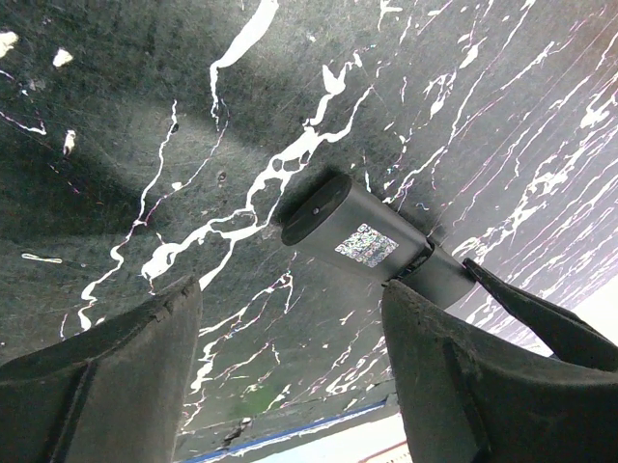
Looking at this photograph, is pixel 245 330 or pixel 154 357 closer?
pixel 154 357

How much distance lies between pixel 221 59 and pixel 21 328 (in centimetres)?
12.7

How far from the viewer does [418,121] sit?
0.586 feet

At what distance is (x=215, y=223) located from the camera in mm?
165

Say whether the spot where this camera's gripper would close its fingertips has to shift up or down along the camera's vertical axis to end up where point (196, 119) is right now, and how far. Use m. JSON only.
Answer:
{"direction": "up", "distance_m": 0.054}

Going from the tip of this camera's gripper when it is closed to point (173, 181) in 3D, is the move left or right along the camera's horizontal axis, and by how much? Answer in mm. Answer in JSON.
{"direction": "left", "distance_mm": 39}

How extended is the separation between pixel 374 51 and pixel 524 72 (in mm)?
88

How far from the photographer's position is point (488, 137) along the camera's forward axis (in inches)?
8.37

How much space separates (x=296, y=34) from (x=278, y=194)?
0.210 feet

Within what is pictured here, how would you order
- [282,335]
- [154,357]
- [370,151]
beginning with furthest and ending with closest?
[282,335] > [370,151] > [154,357]

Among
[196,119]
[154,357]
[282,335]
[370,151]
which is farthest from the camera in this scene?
[282,335]

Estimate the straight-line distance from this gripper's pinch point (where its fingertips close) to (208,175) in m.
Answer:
0.05

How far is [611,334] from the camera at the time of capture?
0.72 metres

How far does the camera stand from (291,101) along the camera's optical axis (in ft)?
0.46

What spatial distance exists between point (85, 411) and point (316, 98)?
11.6 centimetres

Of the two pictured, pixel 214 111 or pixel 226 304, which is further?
pixel 226 304

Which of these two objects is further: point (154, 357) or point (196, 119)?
point (196, 119)

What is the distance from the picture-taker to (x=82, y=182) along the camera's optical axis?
125mm

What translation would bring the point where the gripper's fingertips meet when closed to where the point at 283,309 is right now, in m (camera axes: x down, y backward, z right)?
(0.026, -0.091, -0.008)

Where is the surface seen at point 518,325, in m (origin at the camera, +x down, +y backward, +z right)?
(0.131, -0.585, 0.291)

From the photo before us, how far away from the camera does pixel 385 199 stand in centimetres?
20.9

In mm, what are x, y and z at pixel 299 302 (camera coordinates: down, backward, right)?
(42, -245, -5)

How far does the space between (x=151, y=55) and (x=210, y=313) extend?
5.23 inches

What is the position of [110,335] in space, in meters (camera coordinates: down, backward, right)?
(0.023, -0.090, -0.044)

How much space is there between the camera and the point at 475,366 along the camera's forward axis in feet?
0.24

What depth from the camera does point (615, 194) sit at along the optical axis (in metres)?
0.38

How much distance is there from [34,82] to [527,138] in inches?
9.08
